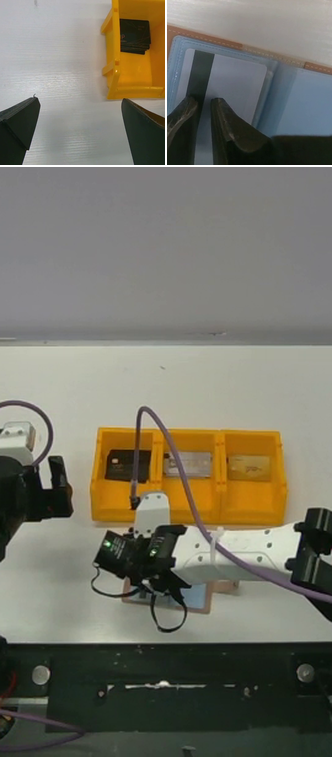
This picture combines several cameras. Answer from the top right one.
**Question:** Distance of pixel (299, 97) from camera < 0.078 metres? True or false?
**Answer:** false

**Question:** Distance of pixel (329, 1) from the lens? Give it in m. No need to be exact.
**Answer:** 0.15 metres

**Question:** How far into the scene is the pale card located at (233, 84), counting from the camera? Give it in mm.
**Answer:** 156 millimetres

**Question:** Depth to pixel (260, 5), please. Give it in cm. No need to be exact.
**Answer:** 15 centimetres

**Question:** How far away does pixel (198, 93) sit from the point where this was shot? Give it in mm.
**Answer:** 154 millimetres

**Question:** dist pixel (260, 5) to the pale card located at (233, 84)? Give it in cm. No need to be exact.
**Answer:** 6 centimetres

